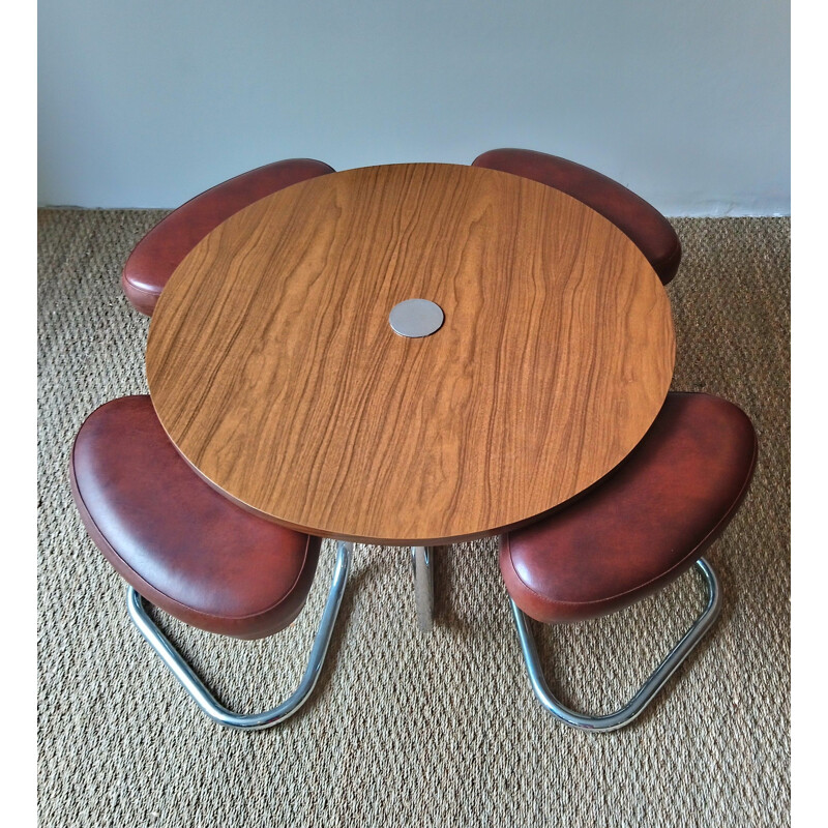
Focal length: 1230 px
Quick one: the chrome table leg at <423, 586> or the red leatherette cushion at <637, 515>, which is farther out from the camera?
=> Probably the chrome table leg.
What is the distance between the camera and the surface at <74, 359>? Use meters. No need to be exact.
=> About 2.8 meters.
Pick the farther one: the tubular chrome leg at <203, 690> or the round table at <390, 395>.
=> It's the tubular chrome leg.
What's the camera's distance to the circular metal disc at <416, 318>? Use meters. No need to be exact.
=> 2.0 meters from the camera.
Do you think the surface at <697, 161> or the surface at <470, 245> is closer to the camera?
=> Pretty sure it's the surface at <470, 245>.
